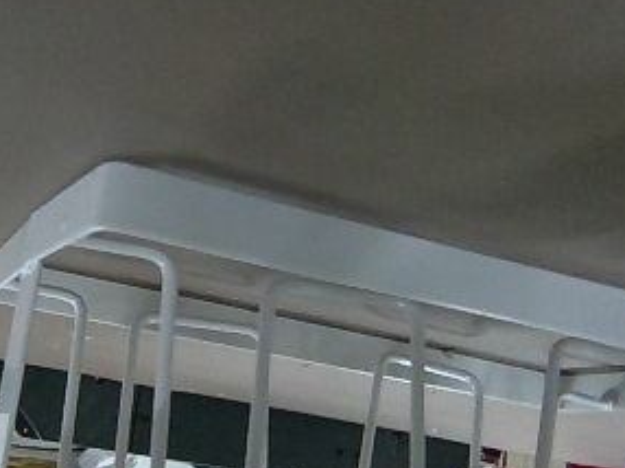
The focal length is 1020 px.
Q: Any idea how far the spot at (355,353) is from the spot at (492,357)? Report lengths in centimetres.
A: roughly 5.4 centimetres
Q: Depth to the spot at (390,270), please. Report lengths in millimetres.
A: I'd estimate 223 millimetres.
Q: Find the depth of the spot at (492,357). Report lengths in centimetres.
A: That's 38.1 centimetres.
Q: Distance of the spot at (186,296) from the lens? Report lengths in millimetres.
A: I'd estimate 335 millimetres.
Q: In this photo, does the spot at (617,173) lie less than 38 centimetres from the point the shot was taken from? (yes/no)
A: Yes.
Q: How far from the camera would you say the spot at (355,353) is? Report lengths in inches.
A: I'd estimate 14.3 inches.
